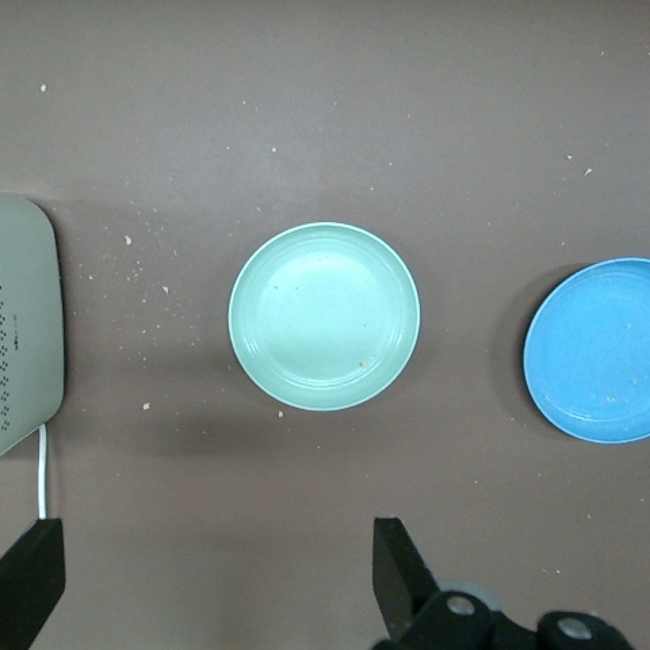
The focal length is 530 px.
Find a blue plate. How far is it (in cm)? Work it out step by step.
Location: (614, 351)
Opposite edges: (602, 262), (602, 443)
Apparent size = 443 - 262 = 181 px
Actual size ≈ 19.4 cm
Depth = focal length · actual size / apparent size = 530 · 19.4 / 181 = 56.8 cm
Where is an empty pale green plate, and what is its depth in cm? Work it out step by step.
Location: (325, 316)
Opposite edges: (228, 316), (420, 316)
Apparent size = 420 - 228 = 192 px
Actual size ≈ 20.0 cm
Depth = focal length · actual size / apparent size = 530 · 20.0 / 192 = 55.2 cm
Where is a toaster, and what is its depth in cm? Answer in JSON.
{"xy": [14, 325], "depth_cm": 45.5}
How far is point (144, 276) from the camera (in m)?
0.57
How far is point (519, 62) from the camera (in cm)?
52.4
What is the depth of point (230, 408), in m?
0.59
